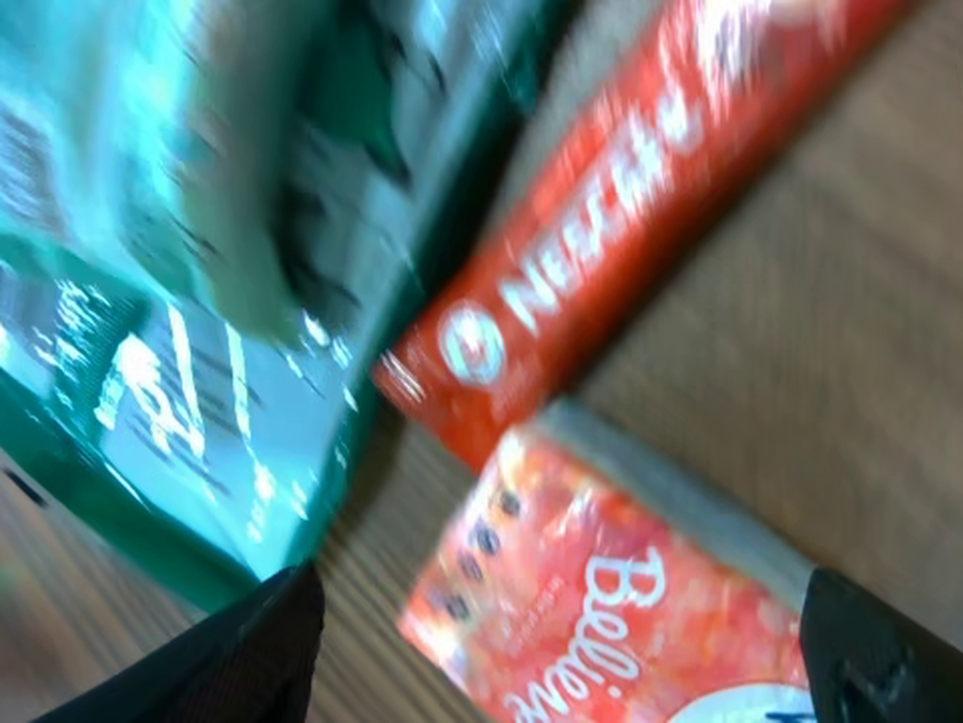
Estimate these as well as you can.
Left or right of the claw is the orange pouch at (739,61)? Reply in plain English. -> From the hand's current position, the orange pouch at (739,61) is to the right.
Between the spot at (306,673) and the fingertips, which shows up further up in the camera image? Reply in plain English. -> In the camera image, the fingertips appear further up.
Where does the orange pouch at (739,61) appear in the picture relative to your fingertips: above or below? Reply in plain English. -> The orange pouch at (739,61) appears above the fingertips in the picture.
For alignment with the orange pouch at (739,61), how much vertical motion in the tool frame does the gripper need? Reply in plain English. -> From the hand camera's perspective, the orange pouch at (739,61) is offset from the gripper centerline by 0.072 m up.
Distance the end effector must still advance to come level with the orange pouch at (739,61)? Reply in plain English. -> For the fingertips to be even with the orange pouch at (739,61), the arm must advance 0.039 m.
